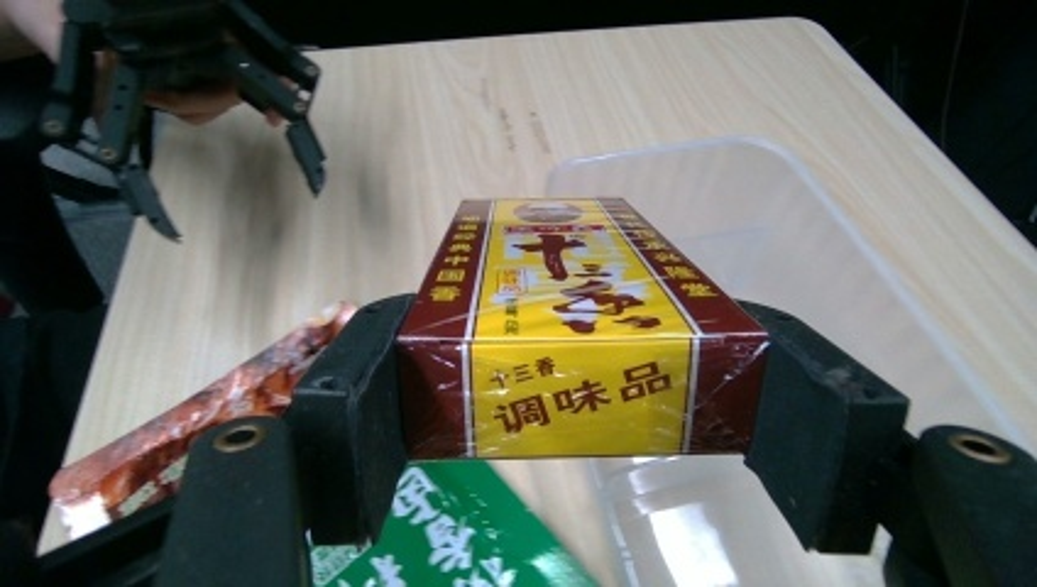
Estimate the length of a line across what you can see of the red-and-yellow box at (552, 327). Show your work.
Real size ~ 5.7 cm
Edge pixels: (402, 327), (761, 327)
Size in pixels = 761 - 402 = 359 px
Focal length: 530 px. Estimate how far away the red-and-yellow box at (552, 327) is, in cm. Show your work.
Distance = focal length * real size / size in pixels = 530 * 5.7 / 359 = 8.4 cm
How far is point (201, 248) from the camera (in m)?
0.341
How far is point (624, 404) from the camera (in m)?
0.084
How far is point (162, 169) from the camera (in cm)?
38.2
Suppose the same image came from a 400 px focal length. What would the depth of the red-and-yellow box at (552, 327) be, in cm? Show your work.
Distance = focal length * real size / size in pixels = 400 * 5.7 / 359 = 6.4 cm
